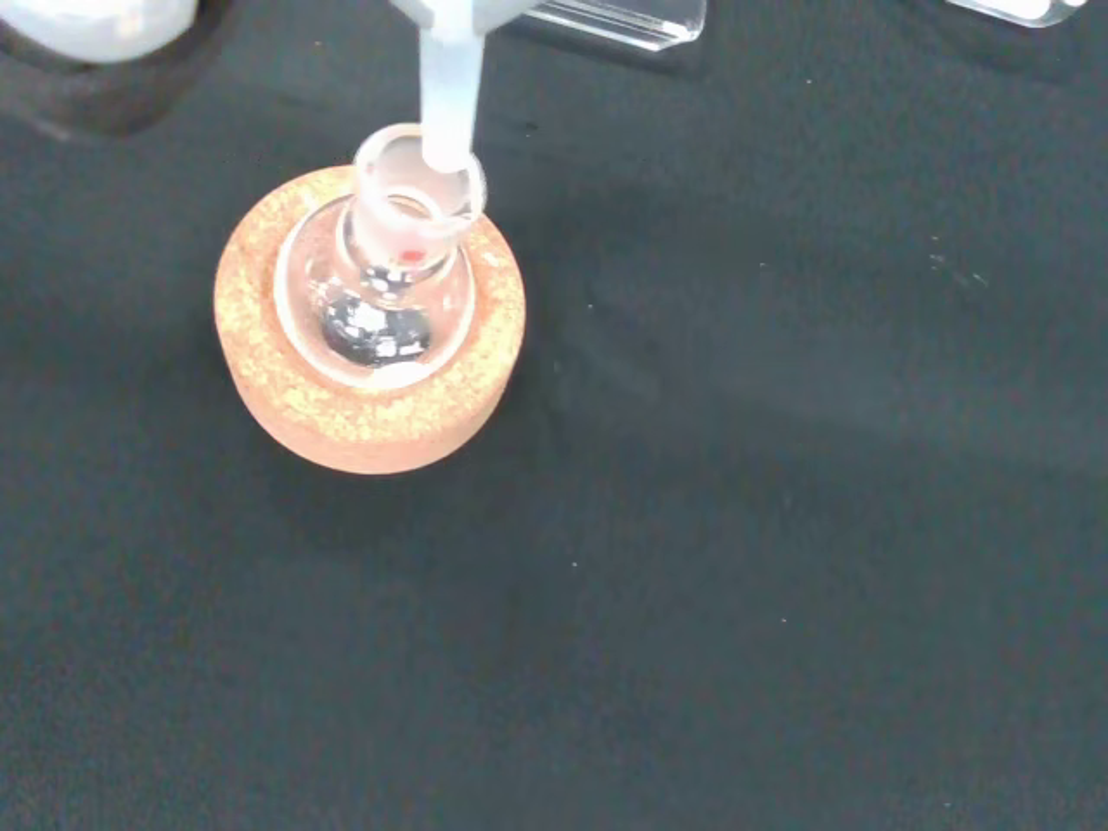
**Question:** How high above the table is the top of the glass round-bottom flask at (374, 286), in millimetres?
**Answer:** 91mm

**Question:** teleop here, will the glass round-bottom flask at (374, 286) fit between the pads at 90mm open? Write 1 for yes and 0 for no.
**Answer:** 1

